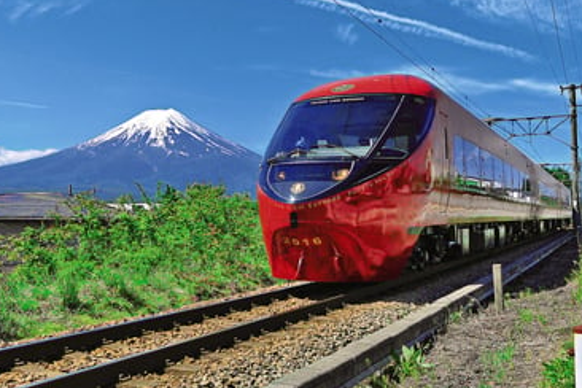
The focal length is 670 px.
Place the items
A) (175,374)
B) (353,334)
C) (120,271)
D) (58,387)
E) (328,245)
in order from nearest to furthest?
(58,387), (175,374), (353,334), (328,245), (120,271)

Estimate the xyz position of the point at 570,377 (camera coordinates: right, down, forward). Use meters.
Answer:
(2.04, 1.35, 5.12)

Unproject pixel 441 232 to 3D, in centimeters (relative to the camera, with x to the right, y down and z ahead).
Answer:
(285, 75, 1306)

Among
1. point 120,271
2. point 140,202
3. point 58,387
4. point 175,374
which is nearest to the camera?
point 58,387

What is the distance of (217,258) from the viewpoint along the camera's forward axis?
13.8 m

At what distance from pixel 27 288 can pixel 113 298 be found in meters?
1.38

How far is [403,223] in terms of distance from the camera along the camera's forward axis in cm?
1051

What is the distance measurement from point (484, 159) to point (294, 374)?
12050mm

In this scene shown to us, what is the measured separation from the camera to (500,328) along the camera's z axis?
845 centimetres

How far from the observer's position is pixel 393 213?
10207 mm

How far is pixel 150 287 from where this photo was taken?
11512mm

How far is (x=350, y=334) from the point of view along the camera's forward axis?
26.3 feet

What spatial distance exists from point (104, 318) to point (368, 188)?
4.25 metres

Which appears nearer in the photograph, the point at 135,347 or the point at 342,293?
the point at 135,347

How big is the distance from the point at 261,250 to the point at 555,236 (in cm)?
2870

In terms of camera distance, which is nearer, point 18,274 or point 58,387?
point 58,387

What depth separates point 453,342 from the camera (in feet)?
25.2

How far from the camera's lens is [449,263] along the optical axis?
15.0 m

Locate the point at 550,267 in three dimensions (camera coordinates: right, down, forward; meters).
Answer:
(6.74, 1.93, 18.11)

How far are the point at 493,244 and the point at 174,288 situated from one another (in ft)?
35.3

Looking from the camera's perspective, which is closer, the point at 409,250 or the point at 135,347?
the point at 135,347

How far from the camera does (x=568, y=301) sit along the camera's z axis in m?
10.7

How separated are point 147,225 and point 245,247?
274 centimetres
